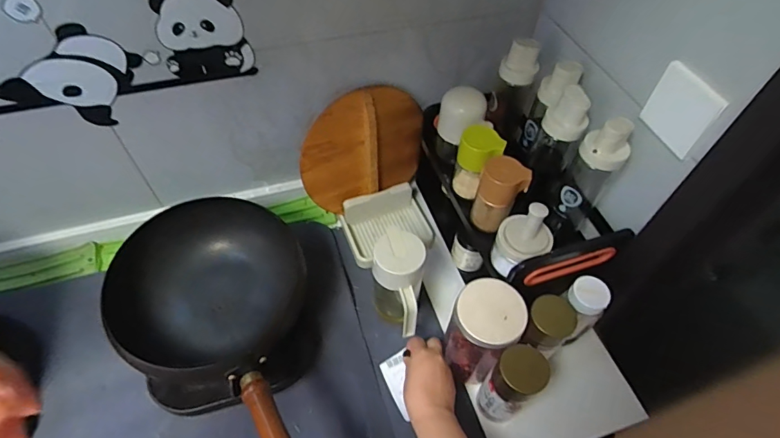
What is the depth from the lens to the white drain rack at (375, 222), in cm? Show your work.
Edges: (345, 237), (422, 211)
Actual size parallel to the image plane ≈ 15.7 cm
Apparent size = sqrt((422 - 345)^2 + (237 - 211)^2) = 81 px
Focal length ≈ 440 px
Distance = focal length * actual size / apparent size = 440 * 15.7 / 81 = 85.3 cm
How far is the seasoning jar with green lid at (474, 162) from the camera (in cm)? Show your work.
Edges: (492, 127), (452, 189)
Actual size parallel to the image plane ≈ 11.8 cm
Apparent size = sqrt((492 - 452)^2 + (189 - 127)^2) = 74 px
Distance = focal length * actual size / apparent size = 440 * 11.8 / 74 = 70.2 cm
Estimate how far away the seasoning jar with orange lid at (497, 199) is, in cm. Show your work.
Edges: (518, 161), (473, 225)
Actual size parallel to the image plane ≈ 11.9 cm
Apparent size = sqrt((518 - 473)^2 + (225 - 161)^2) = 78 px
Distance = focal length * actual size / apparent size = 440 * 11.9 / 78 = 67.1 cm
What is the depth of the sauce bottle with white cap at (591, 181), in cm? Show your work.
Edges: (612, 117), (584, 234)
Actual size parallel to the image plane ≈ 18.0 cm
Apparent size = sqrt((612 - 584)^2 + (234 - 117)^2) = 120 px
Distance = focal length * actual size / apparent size = 440 * 18.0 / 120 = 66.0 cm
